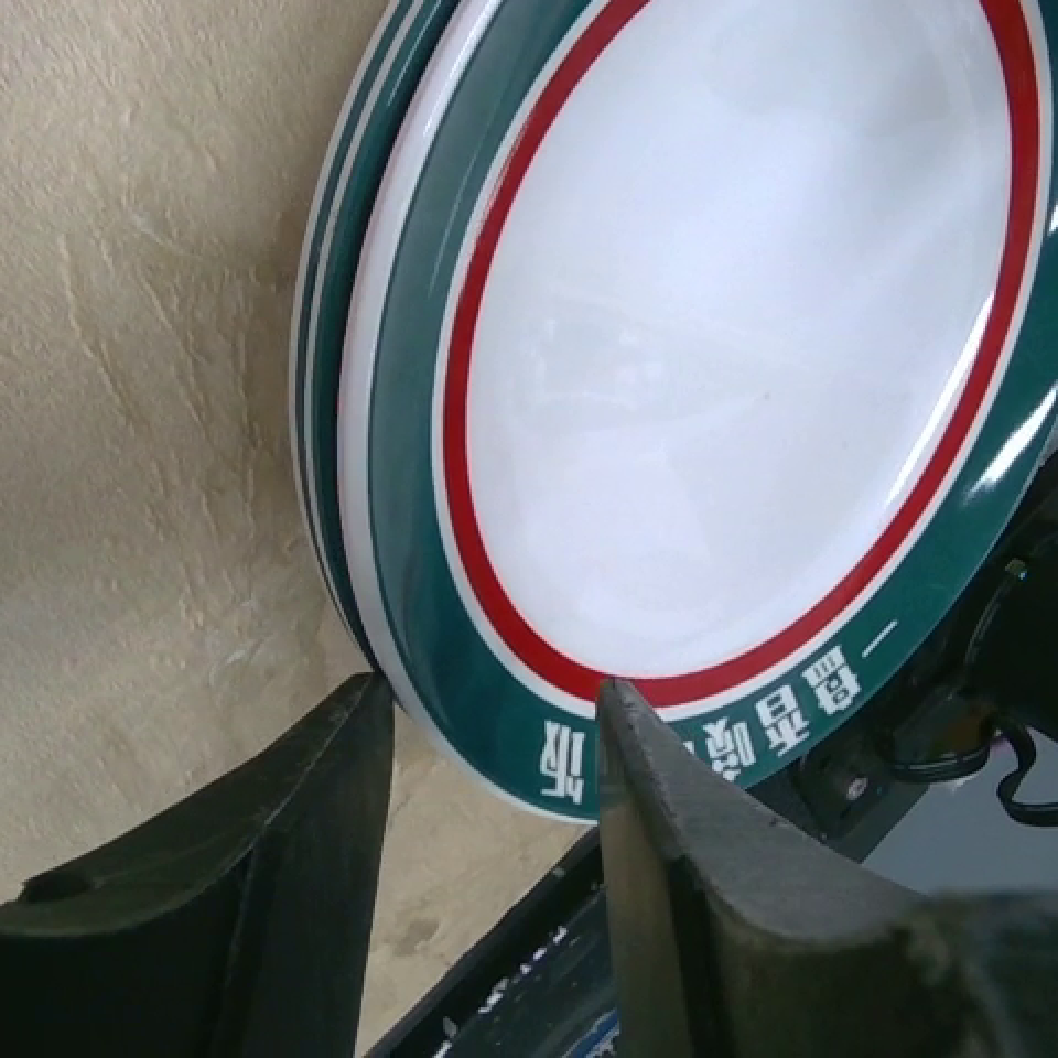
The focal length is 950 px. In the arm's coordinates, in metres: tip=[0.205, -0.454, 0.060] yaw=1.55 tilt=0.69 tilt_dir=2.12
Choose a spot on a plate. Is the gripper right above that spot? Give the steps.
Plate: pixel (739, 254)
Where the gripper would land: (444, 644)
Gap right in the picture ≈ 0.078 m
Gap up in the picture ≈ 0.053 m
Picture right, in the arm's axes = (cos(yaw), sin(yaw)) = (cos(1.55), sin(1.55)) = (0.021, 1.000)
Picture up, in the arm's axes = (-sin(yaw), cos(yaw)) = (-1.000, 0.021)
Move = gap right · picture right + gap up · picture up = 0.078 · (0.021, 1.000) + 0.053 · (-1.000, 0.021) = (-0.051, 0.079) m
New position = tip + move = (0.205, -0.454) + (-0.051, 0.079) = (0.154, -0.375) m
Length of the move = √((-0.051)² + 0.079²) = 0.094 m
Lined up (within 0.02 m)? 0.094 ≥ 0.02, so no
